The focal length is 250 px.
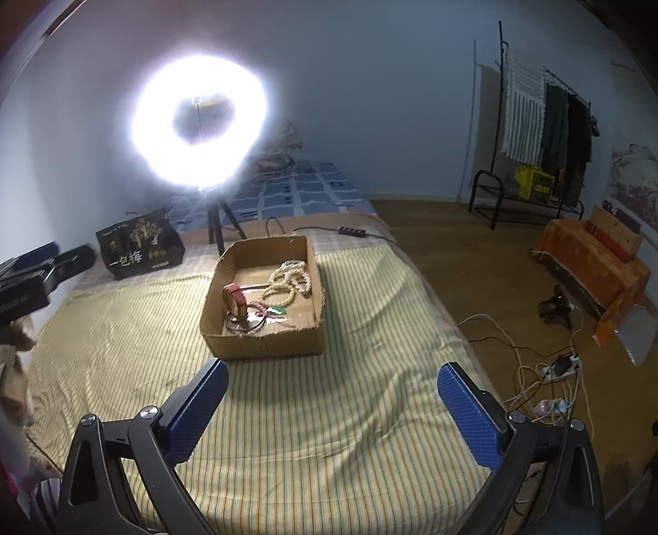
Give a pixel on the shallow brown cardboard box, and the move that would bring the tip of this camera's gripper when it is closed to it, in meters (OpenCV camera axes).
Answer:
(263,341), offset (-0.085, 0.033, 0.177)

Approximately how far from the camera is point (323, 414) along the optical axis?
279 millimetres

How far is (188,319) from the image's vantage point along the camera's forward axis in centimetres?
40.5

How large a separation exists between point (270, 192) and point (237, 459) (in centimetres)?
102.9

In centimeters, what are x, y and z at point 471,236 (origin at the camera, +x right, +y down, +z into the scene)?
(90.7, -31.8, 142.4)

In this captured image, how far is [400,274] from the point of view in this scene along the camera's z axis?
49.3 centimetres

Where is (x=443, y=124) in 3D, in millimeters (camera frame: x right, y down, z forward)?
(889, -1267, 1534)

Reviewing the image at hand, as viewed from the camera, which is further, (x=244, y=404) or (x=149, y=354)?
(x=149, y=354)

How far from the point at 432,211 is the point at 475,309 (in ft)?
3.573

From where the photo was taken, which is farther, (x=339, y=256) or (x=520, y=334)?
(x=520, y=334)

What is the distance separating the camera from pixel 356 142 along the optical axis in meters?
1.599

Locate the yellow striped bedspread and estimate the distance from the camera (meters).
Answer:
[329,411], 0.282 meters

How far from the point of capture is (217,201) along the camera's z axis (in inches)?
20.81

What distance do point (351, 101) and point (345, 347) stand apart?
5.621ft

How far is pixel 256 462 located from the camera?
22.9cm

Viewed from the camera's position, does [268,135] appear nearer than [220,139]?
No

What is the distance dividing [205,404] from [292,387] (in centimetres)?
24.0

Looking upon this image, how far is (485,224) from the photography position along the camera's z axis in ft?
5.182

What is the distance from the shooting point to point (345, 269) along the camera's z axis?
0.512 metres
